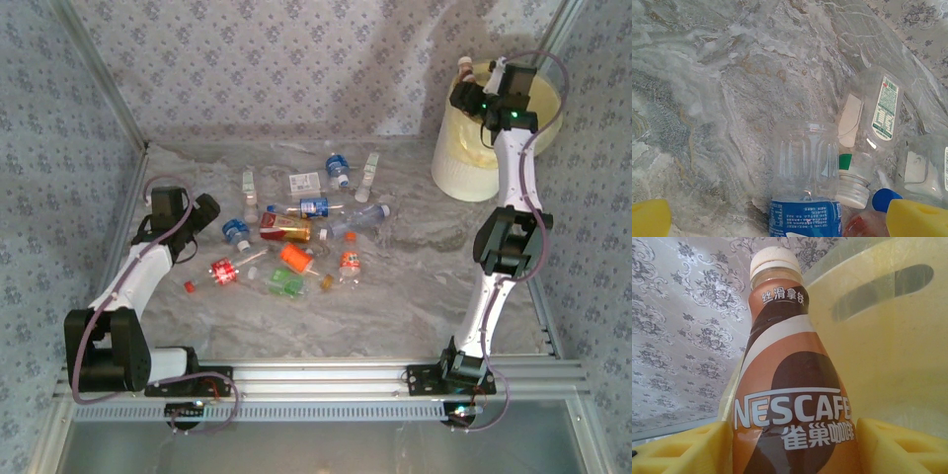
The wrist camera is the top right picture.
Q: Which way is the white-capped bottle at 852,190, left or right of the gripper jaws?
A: Right.
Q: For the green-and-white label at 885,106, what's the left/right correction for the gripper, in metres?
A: Right 0.120 metres.
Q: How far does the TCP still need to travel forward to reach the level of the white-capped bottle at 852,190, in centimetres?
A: 10.6 centimetres.
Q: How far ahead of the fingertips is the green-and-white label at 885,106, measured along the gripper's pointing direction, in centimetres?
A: 16.6 centimetres.
